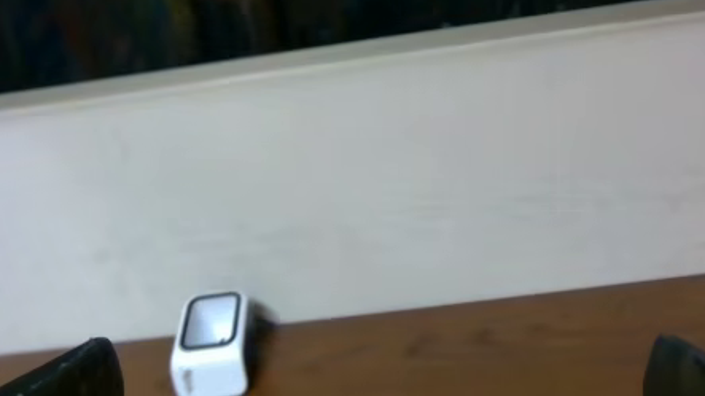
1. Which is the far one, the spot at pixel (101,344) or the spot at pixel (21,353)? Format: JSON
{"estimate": "spot at pixel (21,353)"}
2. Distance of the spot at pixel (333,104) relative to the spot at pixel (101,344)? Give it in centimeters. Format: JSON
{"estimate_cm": 55.9}
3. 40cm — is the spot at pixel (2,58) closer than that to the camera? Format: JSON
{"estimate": false}
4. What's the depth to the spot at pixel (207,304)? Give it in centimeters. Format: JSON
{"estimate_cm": 68.7}
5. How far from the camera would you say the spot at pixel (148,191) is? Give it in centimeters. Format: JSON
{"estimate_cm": 69.0}
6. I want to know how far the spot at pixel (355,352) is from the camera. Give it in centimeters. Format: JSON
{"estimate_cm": 68.0}
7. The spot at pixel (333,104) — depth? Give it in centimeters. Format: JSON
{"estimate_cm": 63.3}
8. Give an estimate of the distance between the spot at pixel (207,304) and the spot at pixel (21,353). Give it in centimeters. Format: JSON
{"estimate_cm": 34.7}
